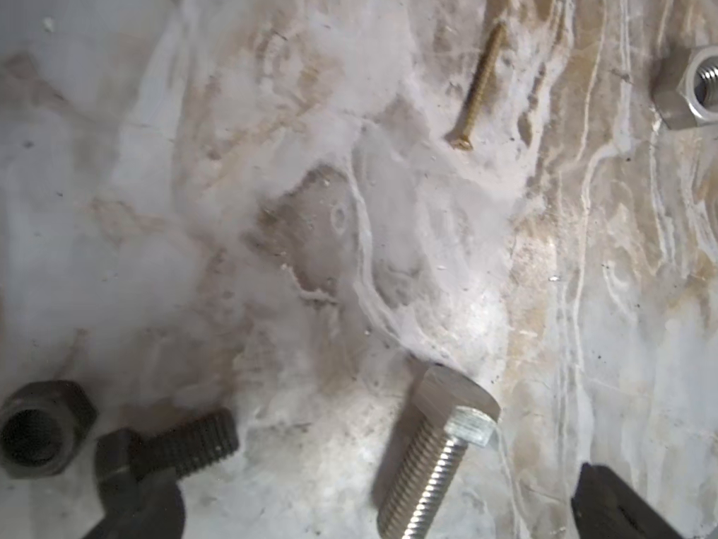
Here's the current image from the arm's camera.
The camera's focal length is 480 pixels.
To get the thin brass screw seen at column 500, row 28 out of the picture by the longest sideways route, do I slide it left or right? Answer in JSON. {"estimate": "left"}
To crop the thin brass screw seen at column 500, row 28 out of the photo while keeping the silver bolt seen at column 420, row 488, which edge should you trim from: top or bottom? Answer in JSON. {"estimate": "top"}
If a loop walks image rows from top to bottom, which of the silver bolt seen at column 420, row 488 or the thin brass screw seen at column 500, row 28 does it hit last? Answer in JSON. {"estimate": "the silver bolt"}
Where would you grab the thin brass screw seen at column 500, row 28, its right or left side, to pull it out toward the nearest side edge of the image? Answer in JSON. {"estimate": "right"}
